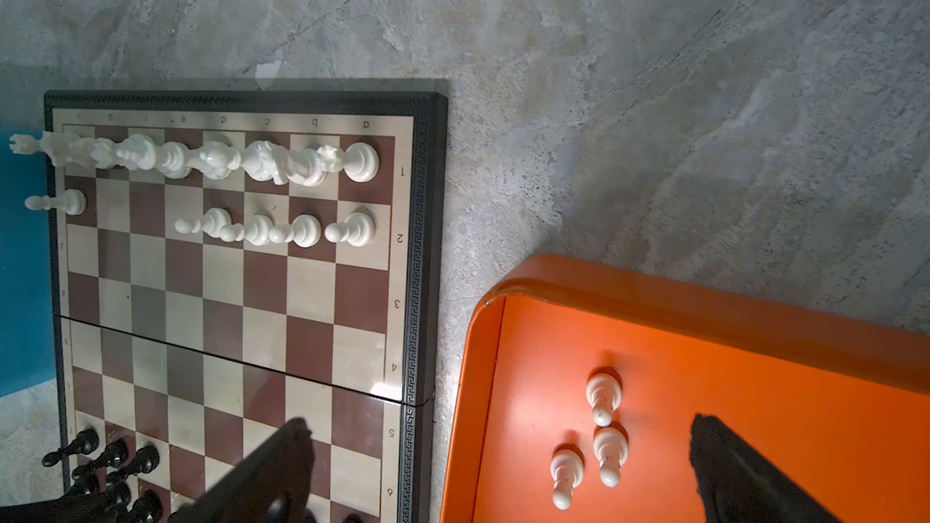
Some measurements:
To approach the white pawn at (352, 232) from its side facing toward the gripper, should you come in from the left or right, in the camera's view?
right
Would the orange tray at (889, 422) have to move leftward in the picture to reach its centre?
yes
